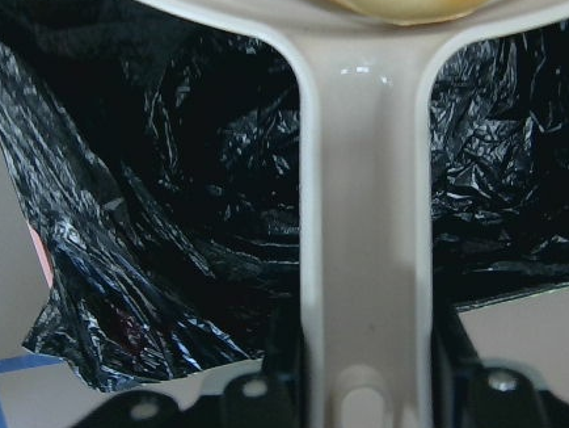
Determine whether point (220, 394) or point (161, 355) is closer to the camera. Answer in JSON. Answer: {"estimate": "point (220, 394)"}
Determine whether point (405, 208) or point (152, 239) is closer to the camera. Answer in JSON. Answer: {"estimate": "point (405, 208)"}
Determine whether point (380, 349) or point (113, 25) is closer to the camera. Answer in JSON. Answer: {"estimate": "point (380, 349)"}
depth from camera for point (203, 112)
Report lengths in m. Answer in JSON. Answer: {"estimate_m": 0.348}
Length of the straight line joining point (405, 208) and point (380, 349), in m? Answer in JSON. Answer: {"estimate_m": 0.032}
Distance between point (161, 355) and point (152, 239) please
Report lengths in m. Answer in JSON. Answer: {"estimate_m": 0.061}
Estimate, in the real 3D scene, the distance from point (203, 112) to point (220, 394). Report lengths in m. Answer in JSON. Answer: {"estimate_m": 0.259}
